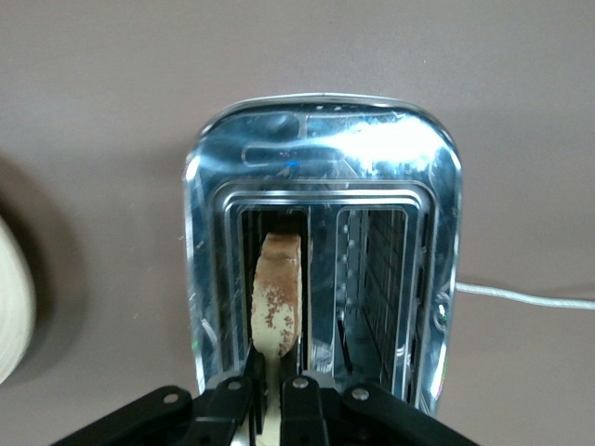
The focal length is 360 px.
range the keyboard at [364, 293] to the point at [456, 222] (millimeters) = Not in frame
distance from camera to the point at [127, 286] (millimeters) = 398
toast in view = YES
